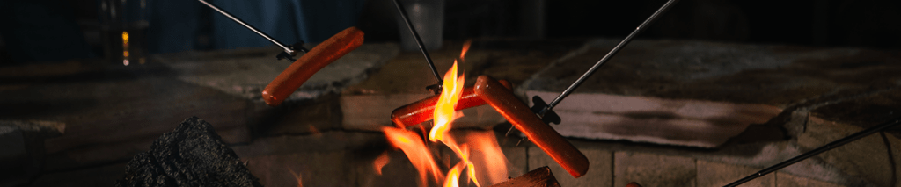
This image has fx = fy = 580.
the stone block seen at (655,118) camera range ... 83.1cm.
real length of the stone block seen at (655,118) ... 35.0cm.
